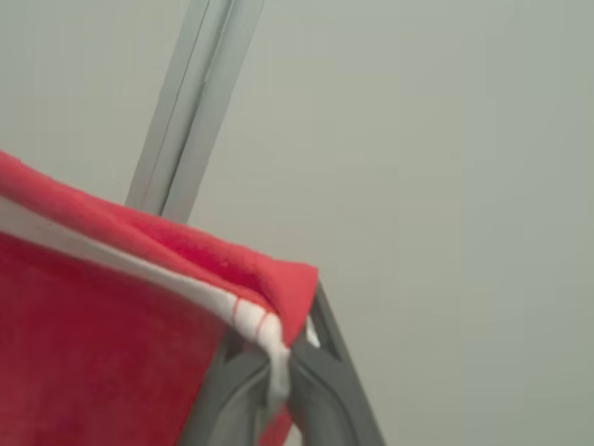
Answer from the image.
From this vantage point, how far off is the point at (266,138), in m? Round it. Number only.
0.46
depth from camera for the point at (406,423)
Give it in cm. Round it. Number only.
45
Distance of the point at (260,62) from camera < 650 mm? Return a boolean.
true
